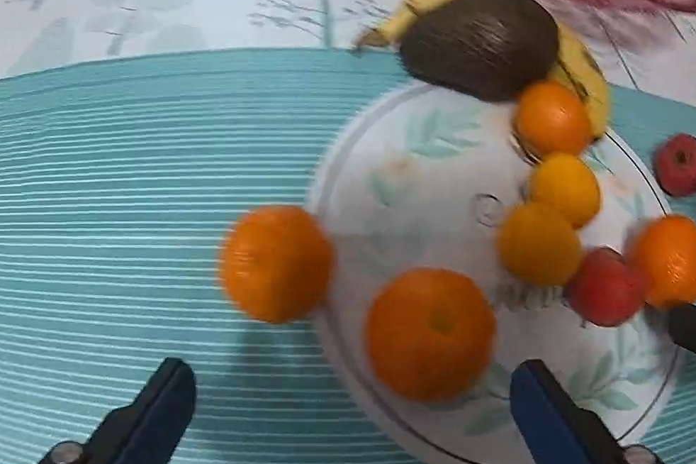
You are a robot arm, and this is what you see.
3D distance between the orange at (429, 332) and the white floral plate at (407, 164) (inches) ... 3.6
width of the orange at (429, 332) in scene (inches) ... 1.7
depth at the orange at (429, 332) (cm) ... 13.1
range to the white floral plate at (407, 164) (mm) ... 195
